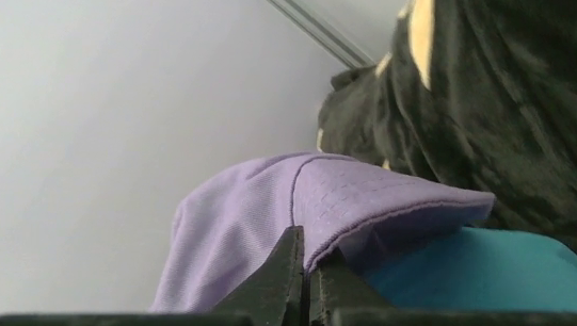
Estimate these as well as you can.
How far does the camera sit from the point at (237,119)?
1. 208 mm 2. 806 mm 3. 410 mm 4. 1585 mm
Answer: 2
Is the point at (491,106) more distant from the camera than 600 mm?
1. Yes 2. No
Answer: 2
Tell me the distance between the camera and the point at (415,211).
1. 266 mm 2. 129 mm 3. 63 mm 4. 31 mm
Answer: 2
